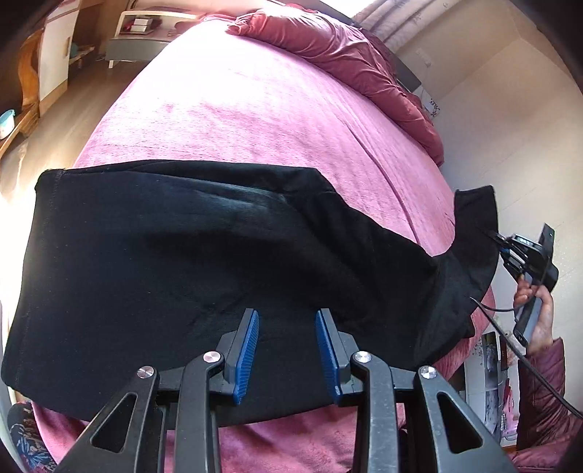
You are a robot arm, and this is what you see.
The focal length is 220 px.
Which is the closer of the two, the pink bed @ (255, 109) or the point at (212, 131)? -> The point at (212, 131).
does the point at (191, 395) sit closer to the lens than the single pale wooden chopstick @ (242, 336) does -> Can't see any single pale wooden chopstick.
